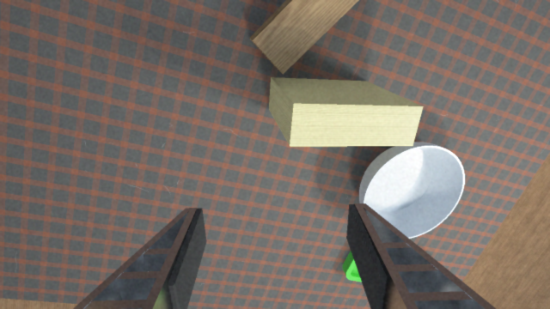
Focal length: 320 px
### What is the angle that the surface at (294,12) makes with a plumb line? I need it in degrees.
90°.

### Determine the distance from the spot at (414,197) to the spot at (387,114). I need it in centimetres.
22 cm.

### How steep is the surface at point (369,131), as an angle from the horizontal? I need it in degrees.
0°.

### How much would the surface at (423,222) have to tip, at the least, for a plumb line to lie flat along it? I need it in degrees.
12°.

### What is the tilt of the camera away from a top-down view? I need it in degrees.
26°.

